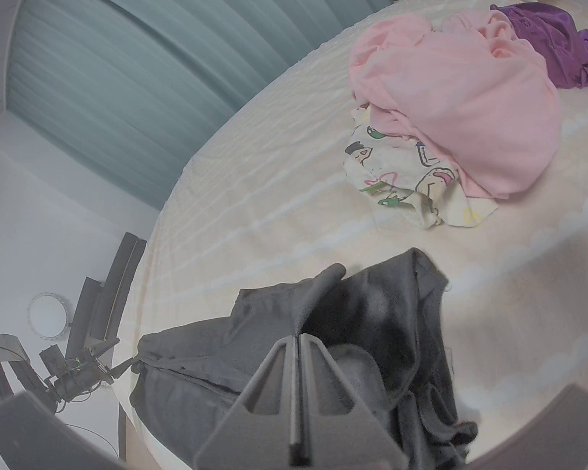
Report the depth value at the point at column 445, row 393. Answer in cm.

About 7.7 cm

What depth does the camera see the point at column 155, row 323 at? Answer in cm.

About 38.5 cm

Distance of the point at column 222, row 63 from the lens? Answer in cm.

About 101.7 cm

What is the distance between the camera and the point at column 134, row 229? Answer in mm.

About 1948 mm

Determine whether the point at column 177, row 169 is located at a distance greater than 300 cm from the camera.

No

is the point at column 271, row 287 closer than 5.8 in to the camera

No

